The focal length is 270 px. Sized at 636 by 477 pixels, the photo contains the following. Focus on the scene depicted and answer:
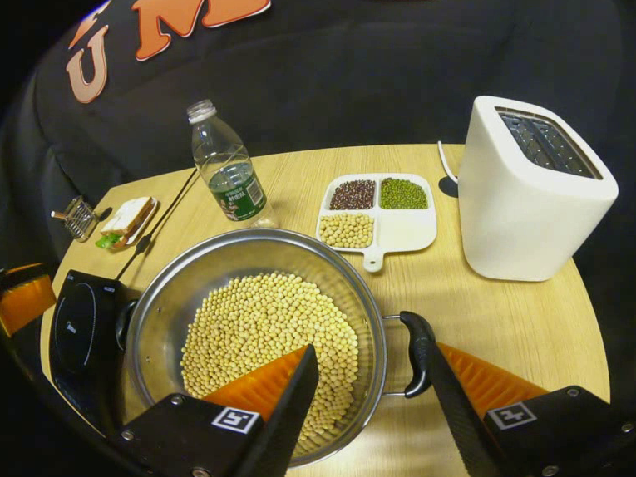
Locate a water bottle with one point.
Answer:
(228, 165)

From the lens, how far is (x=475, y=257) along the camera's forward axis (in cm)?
24.1

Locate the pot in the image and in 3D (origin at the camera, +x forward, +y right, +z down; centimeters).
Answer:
(168, 303), at (27.2, -18.1, 8.5)

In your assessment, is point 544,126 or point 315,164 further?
point 315,164

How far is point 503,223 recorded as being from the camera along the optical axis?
189 mm

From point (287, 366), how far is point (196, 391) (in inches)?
7.86

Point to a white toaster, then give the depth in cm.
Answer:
(529, 192), 15.3 cm

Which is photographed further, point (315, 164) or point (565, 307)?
point (315, 164)

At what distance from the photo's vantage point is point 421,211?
0.326 m

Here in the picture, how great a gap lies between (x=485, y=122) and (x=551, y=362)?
0.295 metres

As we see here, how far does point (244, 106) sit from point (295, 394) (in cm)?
54.5

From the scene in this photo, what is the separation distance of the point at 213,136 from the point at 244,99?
26.8cm

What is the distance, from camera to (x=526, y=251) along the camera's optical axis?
19.5 cm

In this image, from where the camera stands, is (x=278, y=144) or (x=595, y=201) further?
(x=278, y=144)

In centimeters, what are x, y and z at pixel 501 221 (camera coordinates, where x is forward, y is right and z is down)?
(19.0, 15.8, -1.7)

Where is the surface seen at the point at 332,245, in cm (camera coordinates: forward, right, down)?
(32.4, 1.7, 1.0)

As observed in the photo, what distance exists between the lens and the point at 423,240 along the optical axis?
29.3 centimetres

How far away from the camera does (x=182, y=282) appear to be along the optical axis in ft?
0.925

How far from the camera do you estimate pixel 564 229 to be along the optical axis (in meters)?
0.159

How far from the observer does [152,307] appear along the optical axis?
0.838ft
